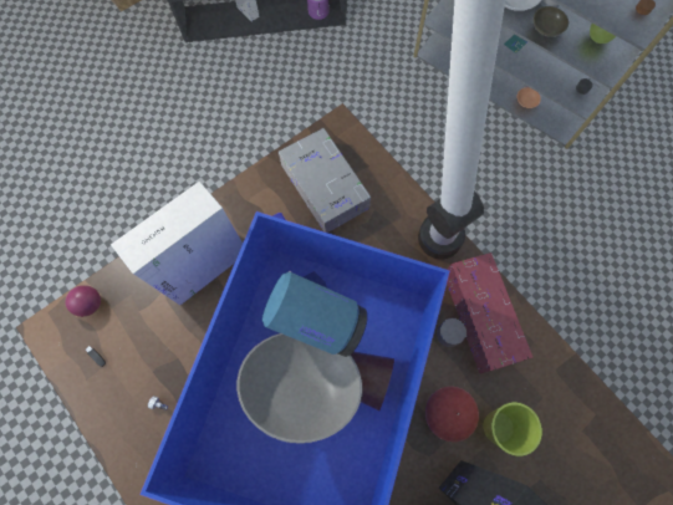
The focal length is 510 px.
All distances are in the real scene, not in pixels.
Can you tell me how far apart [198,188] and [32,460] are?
1.19 meters

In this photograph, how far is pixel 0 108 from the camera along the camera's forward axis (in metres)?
1.82

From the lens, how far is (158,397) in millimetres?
854

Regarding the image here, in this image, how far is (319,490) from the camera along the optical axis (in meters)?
0.81

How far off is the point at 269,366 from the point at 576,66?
127.7 cm

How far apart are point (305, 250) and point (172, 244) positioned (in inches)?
9.09

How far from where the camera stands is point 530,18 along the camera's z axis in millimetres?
1508

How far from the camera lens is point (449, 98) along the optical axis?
22.83 inches

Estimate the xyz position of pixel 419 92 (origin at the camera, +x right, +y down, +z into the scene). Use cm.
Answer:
(30.3, -58.2, 182.6)

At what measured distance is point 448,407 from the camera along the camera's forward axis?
2.531 ft

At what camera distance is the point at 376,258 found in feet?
2.55

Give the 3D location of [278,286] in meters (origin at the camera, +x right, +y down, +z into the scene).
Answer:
(-0.083, 0.048, 0.729)

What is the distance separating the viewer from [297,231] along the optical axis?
0.78m

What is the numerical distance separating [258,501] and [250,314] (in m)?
0.29

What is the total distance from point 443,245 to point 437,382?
0.768 feet

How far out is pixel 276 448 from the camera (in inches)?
32.49

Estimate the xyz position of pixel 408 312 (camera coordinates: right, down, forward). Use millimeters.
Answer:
(126, 105, 888)

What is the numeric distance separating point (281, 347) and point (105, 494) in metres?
1.01
